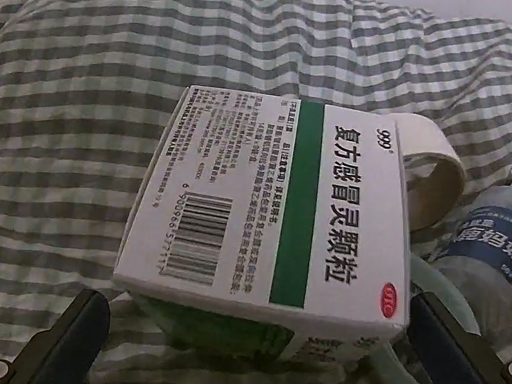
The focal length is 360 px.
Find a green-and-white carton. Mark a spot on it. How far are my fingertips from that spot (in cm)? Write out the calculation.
Where the fingertips would meet: at (257, 283), depth ≈ 13.1 cm
Green-and-white carton: at (265, 243), depth ≈ 8.7 cm
Forward = object depth − fingertip depth = 8.7 − 13.1 = -4.4 cm
Right of the fingertips ≈ 0.2 cm
Down from the fingertips ≈ -2.1 cm
Total distance = √(forward² + right² + down²) = √((-4.4)² + 0.2² + (-2.1)²) = 4.9 cm
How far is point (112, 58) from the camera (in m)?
0.198
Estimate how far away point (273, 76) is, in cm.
23.3
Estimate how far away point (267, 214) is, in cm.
9.1
